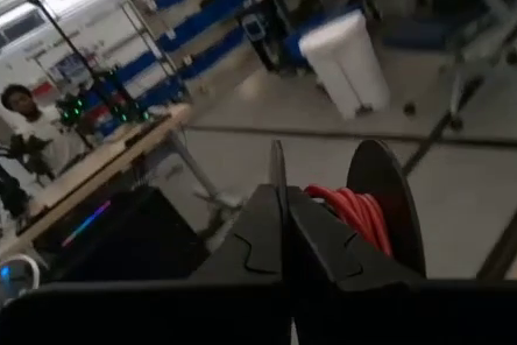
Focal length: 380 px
Operator: Tell me the width of the white bin in the real world. Use a full sentence.
Robot: Edge to edge, the white bin spans 0.39 m.
Operator: How long do you think the white bin is? Use a full sentence.
Robot: At its longest, the white bin measures roughly 0.63 m.
Operator: Could you estimate how far the white bin is from the camera? Use a full sentence.
Robot: The z-distance from the camera to the white bin is 2.39 m.
